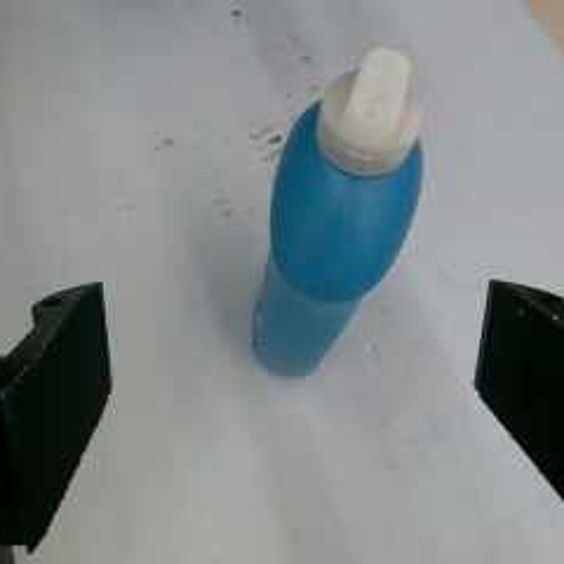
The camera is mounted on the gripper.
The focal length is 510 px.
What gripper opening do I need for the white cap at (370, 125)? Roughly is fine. Best guess: 3 cm.
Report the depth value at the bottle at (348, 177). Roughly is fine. Looks like 17 cm.
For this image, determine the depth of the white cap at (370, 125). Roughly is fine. Estimated at 15 cm.
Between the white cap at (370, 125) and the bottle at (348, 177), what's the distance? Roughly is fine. Just about 2 cm.
